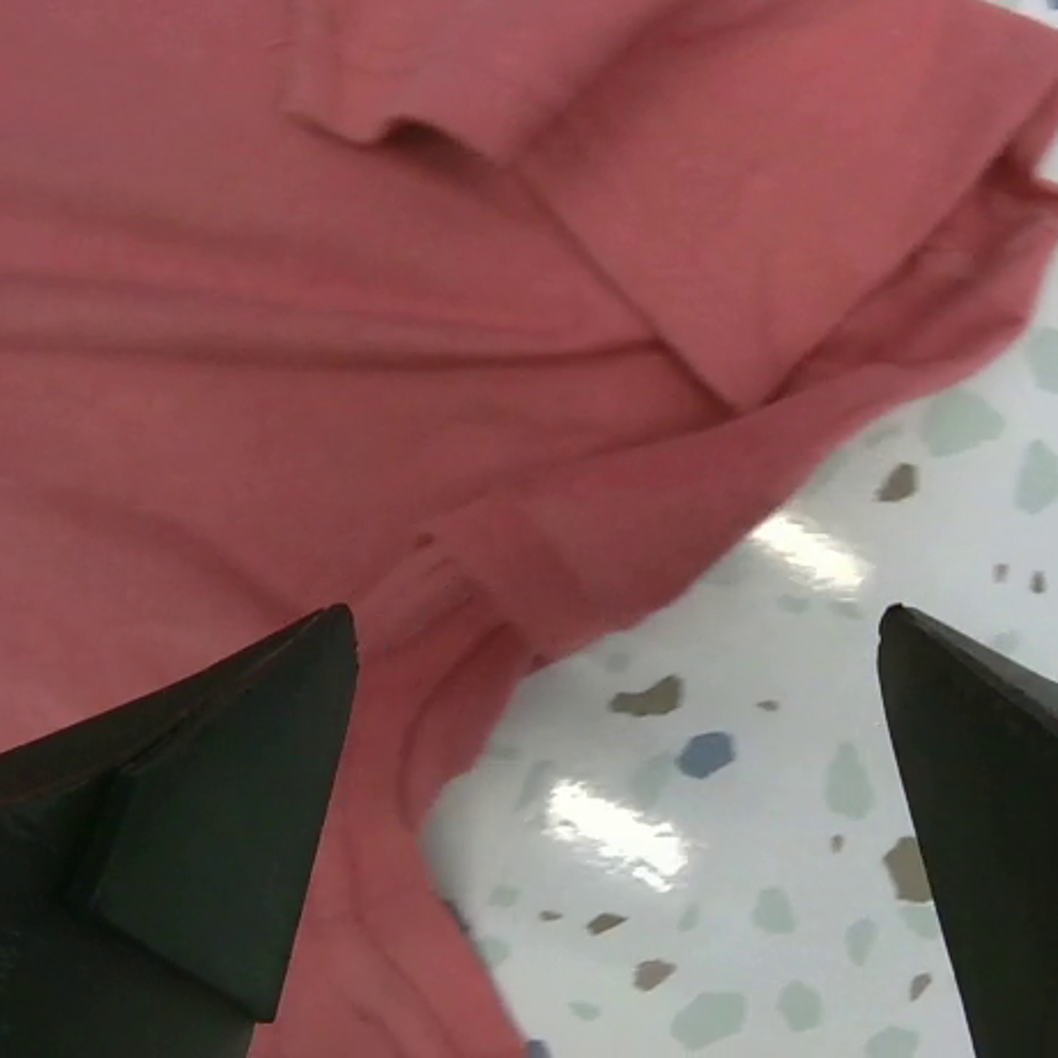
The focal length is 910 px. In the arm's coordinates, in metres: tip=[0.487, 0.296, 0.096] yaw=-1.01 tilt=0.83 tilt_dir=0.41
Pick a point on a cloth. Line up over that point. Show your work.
Cloth: pixel (438, 293)
Where the gripper would land: (574, 581)
Gap right in the picture ≈ -0.031 m
Gap up in the picture ≈ 0.067 m
Picture right, in the arm's axes = (cos(yaw), sin(yaw)) = (cos(-1.01), sin(-1.01)) = (0.532, -0.847)
Picture up, in the arm's axes = (-sin(yaw), cos(yaw)) = (0.847, 0.532)
Move = gap right · picture right + gap up · picture up = -0.031 · (0.532, -0.847) + 0.067 · (0.847, 0.532) = (0.040, 0.062) m
Goal = tip + move = (0.487, 0.296) + (0.040, 0.062) = (0.527, 0.358) m
Length of the move = √(0.040² + 0.062²) = 0.074 m
Already lined up (within 0.02 m)? 0.074 ≥ 0.02, so no
